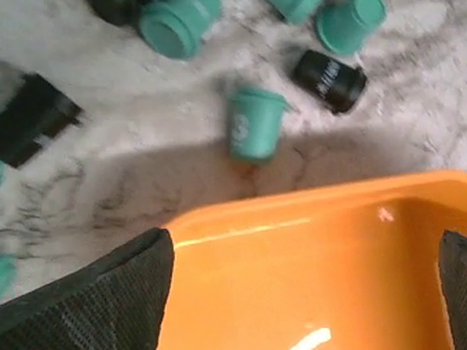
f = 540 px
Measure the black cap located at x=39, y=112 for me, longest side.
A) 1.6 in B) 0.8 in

A)

